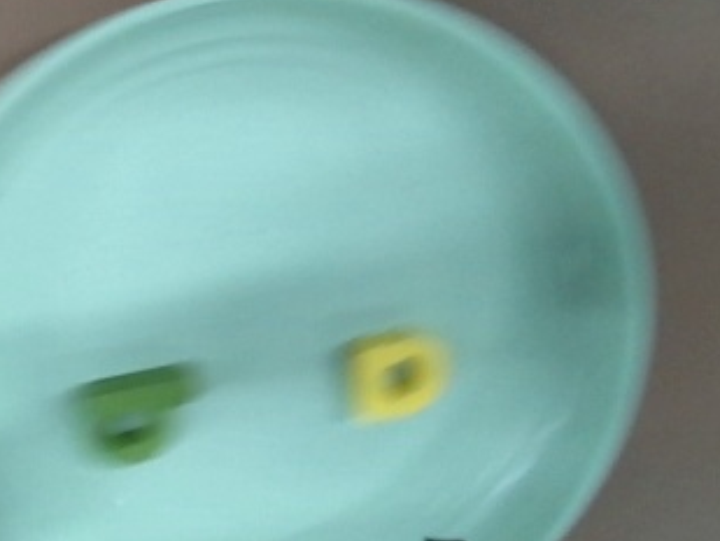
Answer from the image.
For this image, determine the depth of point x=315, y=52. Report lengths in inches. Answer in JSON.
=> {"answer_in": 8.6}
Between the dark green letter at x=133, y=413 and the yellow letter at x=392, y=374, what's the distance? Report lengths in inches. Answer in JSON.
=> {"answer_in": 2.9}
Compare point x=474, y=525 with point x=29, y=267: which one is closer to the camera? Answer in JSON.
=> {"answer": "point x=29, y=267"}
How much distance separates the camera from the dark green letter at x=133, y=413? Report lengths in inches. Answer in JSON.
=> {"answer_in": 9.5}
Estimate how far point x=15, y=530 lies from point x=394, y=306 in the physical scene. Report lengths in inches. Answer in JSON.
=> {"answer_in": 4.8}
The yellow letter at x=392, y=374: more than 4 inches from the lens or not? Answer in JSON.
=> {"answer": true}
